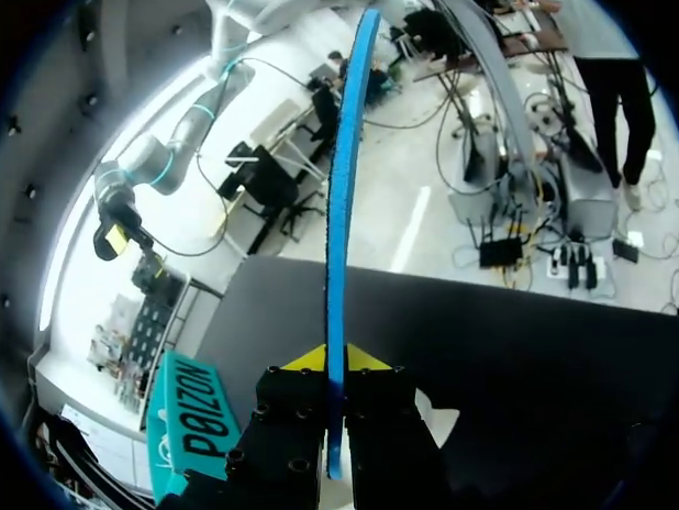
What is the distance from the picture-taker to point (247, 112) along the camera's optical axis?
108.33 inches

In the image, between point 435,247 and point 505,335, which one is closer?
point 505,335

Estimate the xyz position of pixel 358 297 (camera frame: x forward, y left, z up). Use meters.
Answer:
(0.341, -0.029, -0.063)

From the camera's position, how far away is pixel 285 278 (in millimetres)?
527

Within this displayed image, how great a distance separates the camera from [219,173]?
2605 mm

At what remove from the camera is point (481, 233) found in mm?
898

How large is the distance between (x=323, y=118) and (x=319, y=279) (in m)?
2.881

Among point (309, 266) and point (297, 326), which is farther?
point (309, 266)

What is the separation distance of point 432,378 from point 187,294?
3.041 metres

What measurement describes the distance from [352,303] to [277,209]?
2170mm

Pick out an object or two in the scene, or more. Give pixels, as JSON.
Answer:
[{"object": "insole", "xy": [340, 208]}]

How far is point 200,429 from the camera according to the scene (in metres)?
0.272

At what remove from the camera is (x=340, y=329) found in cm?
8.9

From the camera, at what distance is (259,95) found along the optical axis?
2805 millimetres

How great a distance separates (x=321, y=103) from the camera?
2445 mm

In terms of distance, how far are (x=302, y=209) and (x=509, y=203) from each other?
6.693 feet

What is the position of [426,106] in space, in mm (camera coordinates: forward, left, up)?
(2219, -1043, 1787)

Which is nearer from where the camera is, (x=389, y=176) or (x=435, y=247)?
(x=435, y=247)
